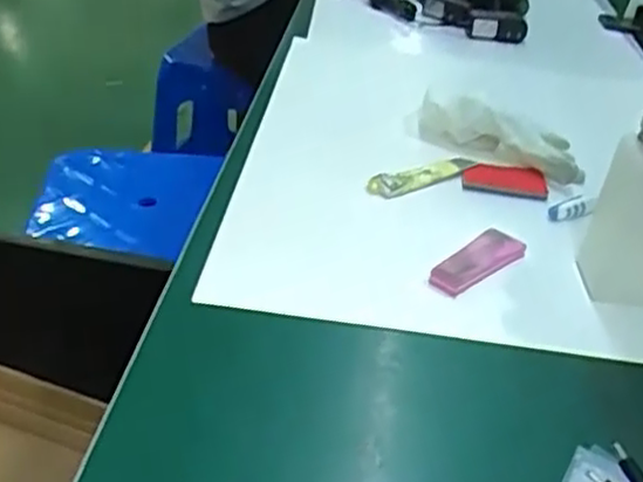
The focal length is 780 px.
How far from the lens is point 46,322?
2.475ft

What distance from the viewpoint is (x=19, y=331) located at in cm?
76.4

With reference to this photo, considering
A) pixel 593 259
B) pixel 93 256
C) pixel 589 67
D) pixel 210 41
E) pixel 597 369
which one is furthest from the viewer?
pixel 210 41

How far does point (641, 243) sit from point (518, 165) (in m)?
0.17

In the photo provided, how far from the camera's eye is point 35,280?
721mm

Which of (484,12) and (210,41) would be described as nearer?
(484,12)

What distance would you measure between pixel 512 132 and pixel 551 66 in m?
0.34

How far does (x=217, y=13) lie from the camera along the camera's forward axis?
1482mm

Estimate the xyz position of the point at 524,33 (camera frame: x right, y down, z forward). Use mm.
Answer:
(259, -265, 999)

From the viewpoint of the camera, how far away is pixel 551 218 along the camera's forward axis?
2.055ft

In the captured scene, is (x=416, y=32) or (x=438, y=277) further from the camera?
(x=416, y=32)

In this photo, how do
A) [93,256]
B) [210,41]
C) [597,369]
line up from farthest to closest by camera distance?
[210,41] → [93,256] → [597,369]

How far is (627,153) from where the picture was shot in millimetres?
510

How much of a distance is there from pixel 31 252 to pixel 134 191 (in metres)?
0.38

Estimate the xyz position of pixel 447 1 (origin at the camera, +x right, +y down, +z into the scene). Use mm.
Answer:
(168, -317, 1038)

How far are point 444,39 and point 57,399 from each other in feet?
2.03

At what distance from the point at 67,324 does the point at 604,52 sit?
728 millimetres

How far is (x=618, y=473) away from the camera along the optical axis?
38.8cm

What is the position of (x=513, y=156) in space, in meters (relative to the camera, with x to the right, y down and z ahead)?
(0.168, -0.074, 0.686)

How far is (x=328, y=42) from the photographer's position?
0.96 metres

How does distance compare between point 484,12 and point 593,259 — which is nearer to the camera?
point 593,259

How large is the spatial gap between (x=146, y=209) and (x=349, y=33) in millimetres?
351

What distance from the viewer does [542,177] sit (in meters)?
0.67
